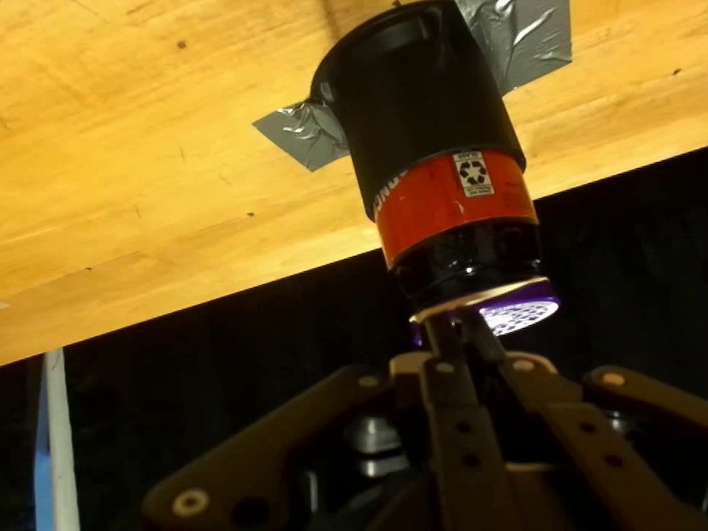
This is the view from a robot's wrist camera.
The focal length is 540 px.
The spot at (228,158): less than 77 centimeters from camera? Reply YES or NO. YES.
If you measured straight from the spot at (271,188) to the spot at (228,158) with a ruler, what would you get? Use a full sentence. As the crow flies, the spot at (271,188) to the spot at (228,158) is 5.2 centimeters.
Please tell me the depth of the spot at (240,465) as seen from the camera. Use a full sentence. The spot at (240,465) is at a depth of 9.2 centimeters.
